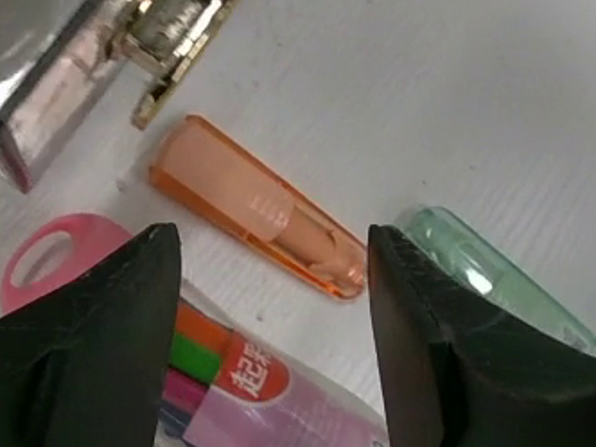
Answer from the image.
Q1. Going 8 cm along the direction the fingers point: short of the orange cap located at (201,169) still? True or false?
A1. False

Q2. Would you need to slide right to line up with the orange cap? True or false?
A2. False

